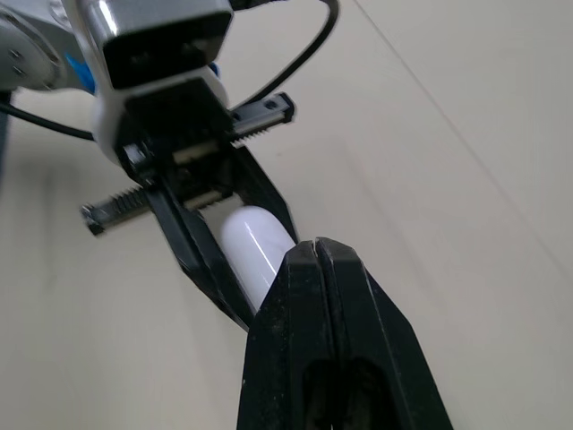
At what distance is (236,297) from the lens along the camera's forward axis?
118 mm

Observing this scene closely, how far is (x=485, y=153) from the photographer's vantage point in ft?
0.97

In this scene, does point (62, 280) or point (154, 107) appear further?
point (62, 280)

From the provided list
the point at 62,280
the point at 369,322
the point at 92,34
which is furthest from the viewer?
the point at 62,280

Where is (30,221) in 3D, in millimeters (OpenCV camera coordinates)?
(-200, 4, 269)

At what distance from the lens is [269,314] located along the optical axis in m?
0.07

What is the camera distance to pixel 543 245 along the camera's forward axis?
0.25m

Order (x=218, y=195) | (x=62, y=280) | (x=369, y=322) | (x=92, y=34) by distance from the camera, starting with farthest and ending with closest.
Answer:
(x=62, y=280) > (x=218, y=195) > (x=92, y=34) > (x=369, y=322)

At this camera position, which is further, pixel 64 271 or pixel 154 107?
pixel 64 271

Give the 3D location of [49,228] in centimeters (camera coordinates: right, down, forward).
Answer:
(-18.3, 1.0, 26.5)

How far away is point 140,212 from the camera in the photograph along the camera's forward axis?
152 mm

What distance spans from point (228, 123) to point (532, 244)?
0.774ft

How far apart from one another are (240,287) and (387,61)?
0.32 m

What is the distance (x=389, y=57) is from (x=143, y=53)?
30.5cm

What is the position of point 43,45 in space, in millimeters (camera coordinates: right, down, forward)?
(-141, -98, 199)

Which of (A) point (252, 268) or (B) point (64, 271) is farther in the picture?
(B) point (64, 271)

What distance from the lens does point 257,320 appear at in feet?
0.22

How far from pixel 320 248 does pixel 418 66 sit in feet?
1.10

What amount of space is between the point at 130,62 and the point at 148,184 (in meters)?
0.05

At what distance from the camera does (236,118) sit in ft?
0.52

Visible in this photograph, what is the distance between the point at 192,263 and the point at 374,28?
35.8 centimetres

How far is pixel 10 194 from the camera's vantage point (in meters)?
0.28

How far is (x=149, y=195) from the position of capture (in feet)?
0.47
